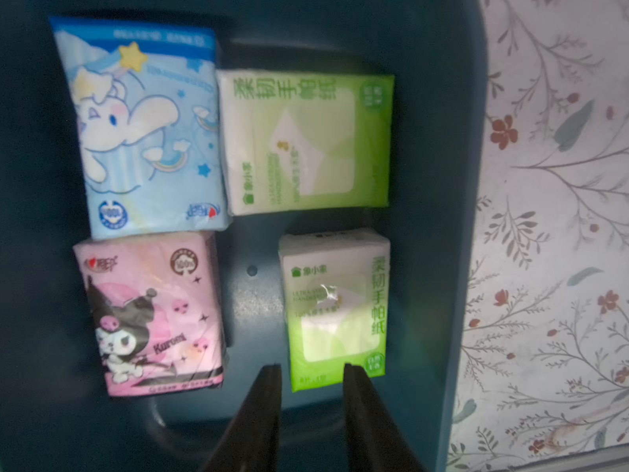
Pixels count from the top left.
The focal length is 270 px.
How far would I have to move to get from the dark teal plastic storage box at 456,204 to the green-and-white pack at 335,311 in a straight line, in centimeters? 6.2
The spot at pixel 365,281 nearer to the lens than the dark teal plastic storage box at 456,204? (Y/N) N
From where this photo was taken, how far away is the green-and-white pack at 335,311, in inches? 4.6
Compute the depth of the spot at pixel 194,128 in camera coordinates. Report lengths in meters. 0.100
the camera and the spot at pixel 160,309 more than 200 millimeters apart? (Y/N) N
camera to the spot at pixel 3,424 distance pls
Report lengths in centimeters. 8.3
